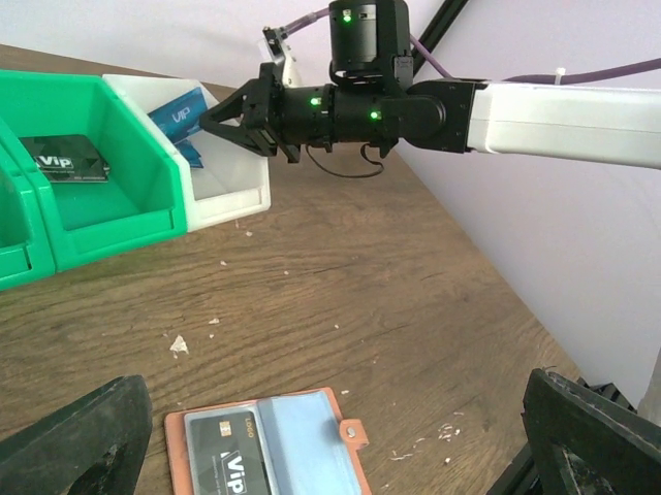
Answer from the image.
**The white bin at (232, 198) is where the dark card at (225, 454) needs to go. Does it have to move closer to the camera or farther from the camera?**
farther

**On which side of the white bin at (232, 198) do the gripper's jaws appear in the photo, left or right?**
right

**How should the gripper move laterally to back off from the dark card: to the right or to the left?**
right

**In the camera frame, which vertical direction should the end effector take to avoid the dark card: down or up?**
up

